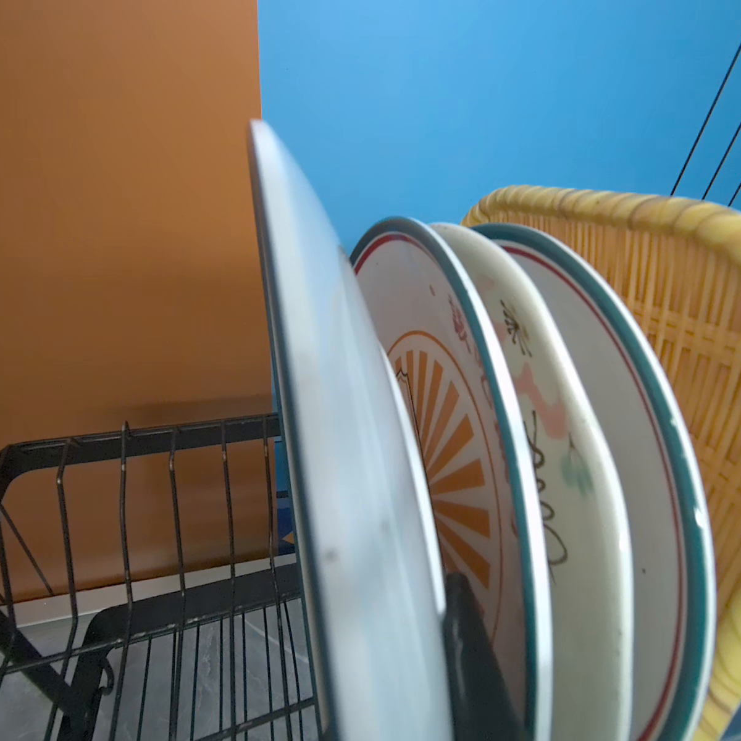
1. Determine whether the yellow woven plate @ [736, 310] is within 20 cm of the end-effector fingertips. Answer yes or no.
Yes.
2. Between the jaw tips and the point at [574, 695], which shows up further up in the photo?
The jaw tips.
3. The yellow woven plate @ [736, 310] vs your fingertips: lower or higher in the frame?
Higher.
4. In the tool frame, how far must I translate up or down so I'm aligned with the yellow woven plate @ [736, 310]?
5.1 cm up.
